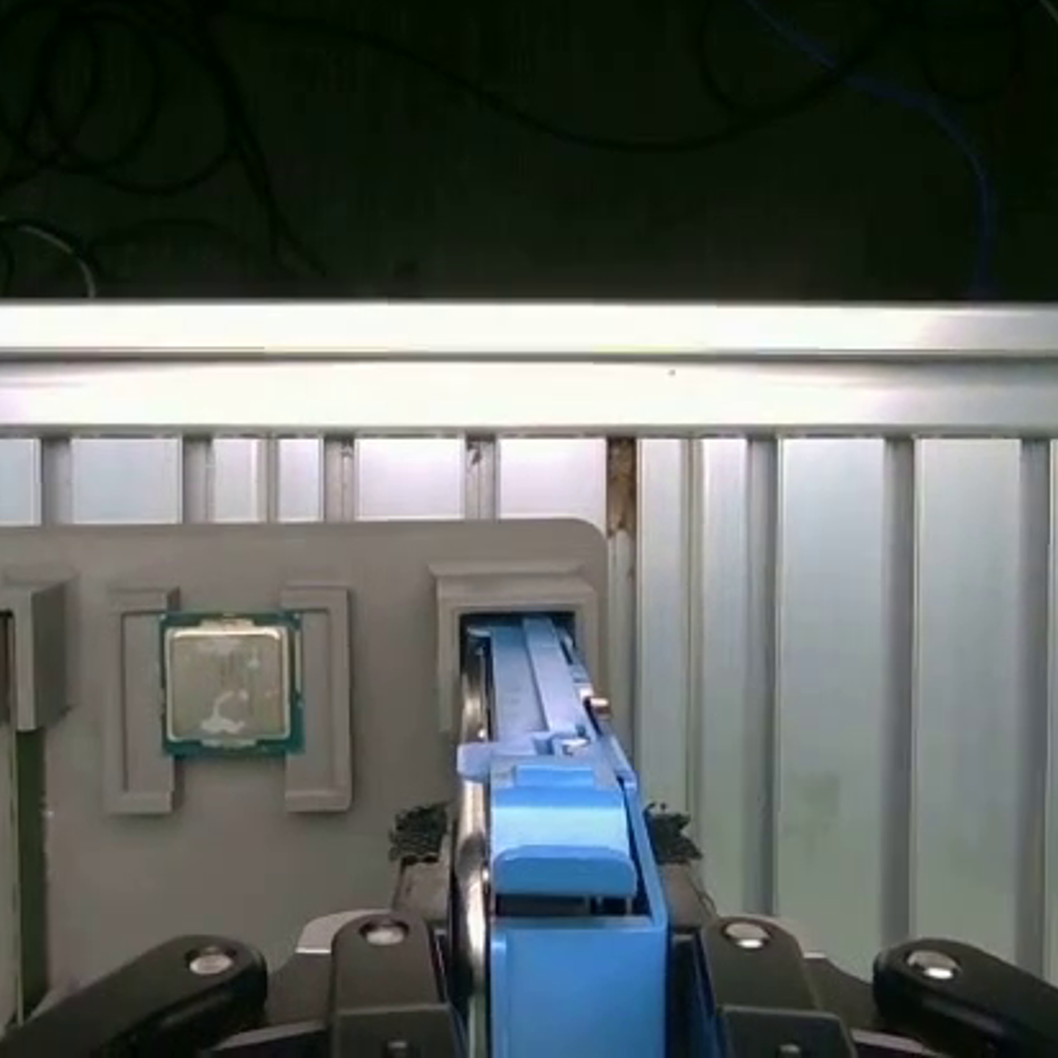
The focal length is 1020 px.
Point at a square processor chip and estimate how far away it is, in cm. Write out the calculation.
Position in the image: (227, 661)
Edge pixels: (231, 615), (231, 751)
Apparent span = 751 − 615 = 136 px
Real span ≈ 3.6 cm
Distance from the camera = focal length × real span ÷ apparent span = 1020 × 3.6 ÷ 136 = 27.0 cm
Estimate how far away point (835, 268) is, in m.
1.132
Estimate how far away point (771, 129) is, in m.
1.125
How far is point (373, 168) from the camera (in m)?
1.114
